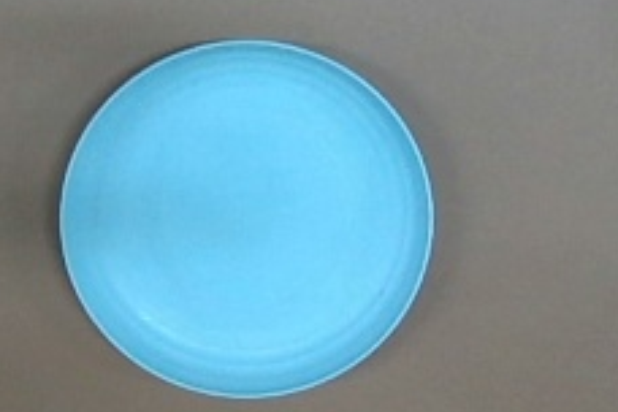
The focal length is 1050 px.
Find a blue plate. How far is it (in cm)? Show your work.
Position in the image: (245, 191)
Opposite edges: (60, 219), (432, 219)
Apparent span = 432 - 60 = 372 px
Actual span: about 20.1 cm
Distance from the camera = focal length * actual span / apparent span = 1050 * 20.1 / 372 = 56.7 cm
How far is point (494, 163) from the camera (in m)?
0.578
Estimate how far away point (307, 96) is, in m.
0.566
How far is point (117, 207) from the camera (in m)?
0.574
